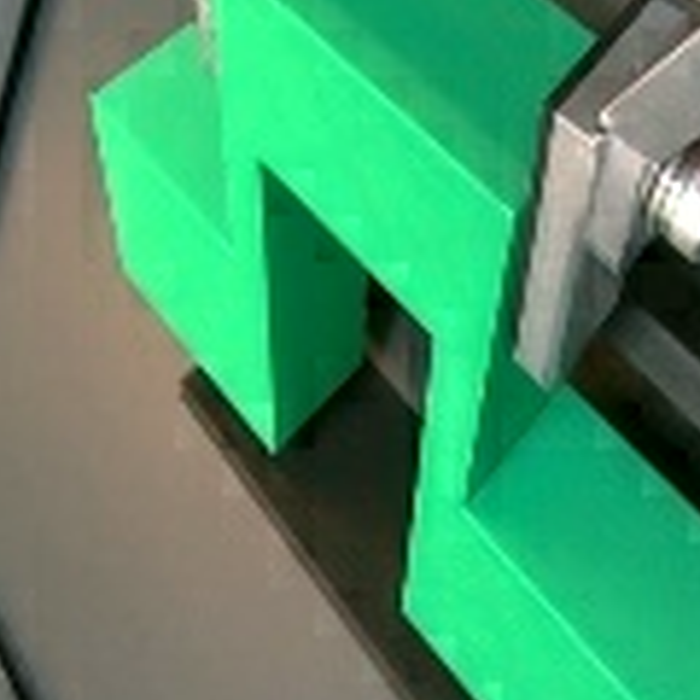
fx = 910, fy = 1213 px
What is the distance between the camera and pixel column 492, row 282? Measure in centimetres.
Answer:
12.6 cm.
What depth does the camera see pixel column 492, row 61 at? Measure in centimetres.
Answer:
Somewhere near 13.1 cm.
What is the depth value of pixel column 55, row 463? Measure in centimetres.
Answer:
The camera is 33.4 cm from pixel column 55, row 463.
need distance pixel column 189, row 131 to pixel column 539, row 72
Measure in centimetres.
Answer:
approx 9.6 cm
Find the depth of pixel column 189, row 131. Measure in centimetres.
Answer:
Maybe 20.3 cm.
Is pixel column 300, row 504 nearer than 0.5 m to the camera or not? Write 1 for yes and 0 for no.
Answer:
1
